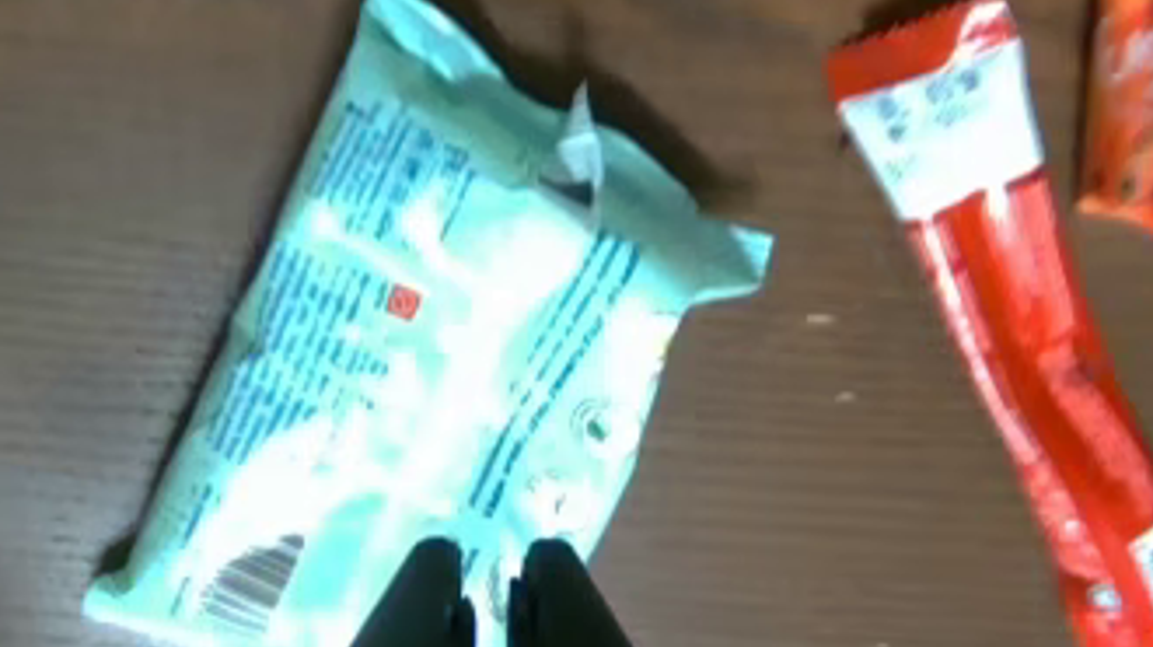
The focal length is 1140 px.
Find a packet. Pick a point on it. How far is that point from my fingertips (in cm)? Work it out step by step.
Where the fingertips would meet: pixel (469, 602), depth ≈ 9.5 cm
Packet: pixel (490, 264), depth ≈ 18.8 cm
Ahead = object depth − fingertip depth = 18.8 − 9.5 = 9.3 cm
Right of the fingertips ≈ 0.3 cm
Down from the fingertips ≈ -2.3 cm
Distance = √(ahead² + right² + down²) = √(9.3² + 0.3² + (-2.3)²) = 9.6 cm
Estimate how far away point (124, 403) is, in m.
0.212
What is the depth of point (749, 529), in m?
0.233
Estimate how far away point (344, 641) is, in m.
0.207
